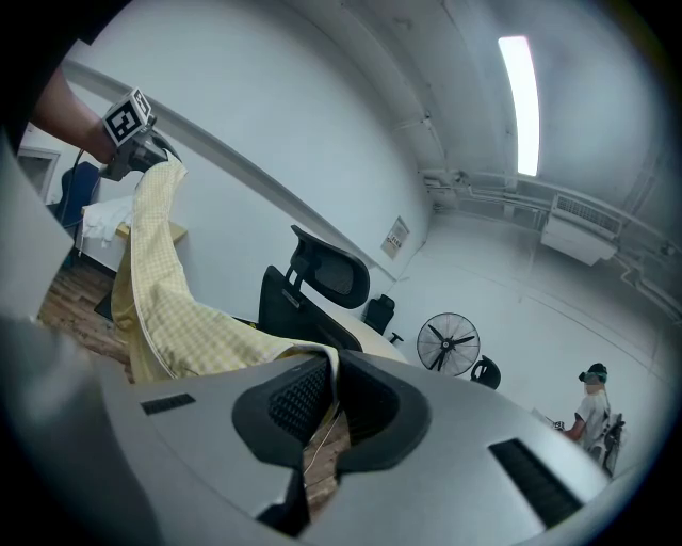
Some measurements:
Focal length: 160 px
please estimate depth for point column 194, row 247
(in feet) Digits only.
3.7
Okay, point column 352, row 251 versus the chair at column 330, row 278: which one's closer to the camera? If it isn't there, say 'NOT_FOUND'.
chair at column 330, row 278
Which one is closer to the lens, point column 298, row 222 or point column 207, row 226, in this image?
point column 207, row 226
